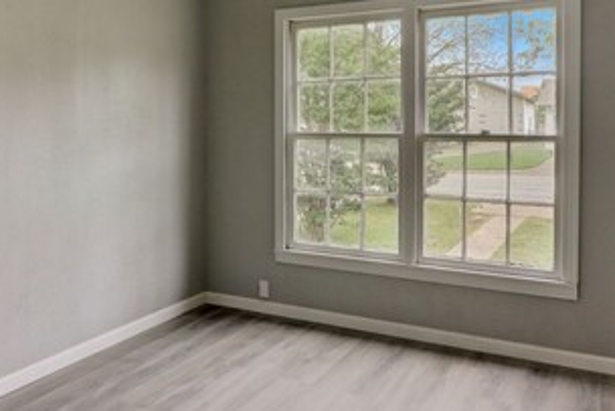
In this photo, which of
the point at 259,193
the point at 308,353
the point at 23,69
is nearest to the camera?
the point at 23,69

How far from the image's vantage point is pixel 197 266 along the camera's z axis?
15.0 feet

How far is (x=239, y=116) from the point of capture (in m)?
4.41

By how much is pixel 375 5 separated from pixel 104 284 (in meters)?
2.52

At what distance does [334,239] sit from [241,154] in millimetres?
947

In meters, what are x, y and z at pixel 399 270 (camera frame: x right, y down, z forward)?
(0.60, 0.41, 3.96)

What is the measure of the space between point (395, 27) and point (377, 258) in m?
1.56

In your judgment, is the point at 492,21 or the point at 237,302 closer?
the point at 492,21

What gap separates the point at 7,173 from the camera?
304cm

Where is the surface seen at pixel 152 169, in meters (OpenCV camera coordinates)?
(-1.09, -0.27, 4.07)

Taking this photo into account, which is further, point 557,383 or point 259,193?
point 259,193

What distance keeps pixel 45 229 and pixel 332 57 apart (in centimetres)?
221

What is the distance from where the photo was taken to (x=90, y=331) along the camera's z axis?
3660 millimetres

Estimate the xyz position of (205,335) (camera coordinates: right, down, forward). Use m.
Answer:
(-0.69, 0.85, 4.02)

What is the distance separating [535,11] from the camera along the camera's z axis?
3.48 m

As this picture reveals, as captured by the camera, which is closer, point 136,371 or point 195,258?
point 136,371

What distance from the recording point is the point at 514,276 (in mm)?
3656

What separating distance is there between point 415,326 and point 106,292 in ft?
6.57

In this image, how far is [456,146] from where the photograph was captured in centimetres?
380

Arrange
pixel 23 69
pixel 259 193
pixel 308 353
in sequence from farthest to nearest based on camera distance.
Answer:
pixel 259 193, pixel 308 353, pixel 23 69

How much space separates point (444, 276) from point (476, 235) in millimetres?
327

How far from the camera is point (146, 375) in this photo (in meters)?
3.39

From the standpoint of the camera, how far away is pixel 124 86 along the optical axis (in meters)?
3.77
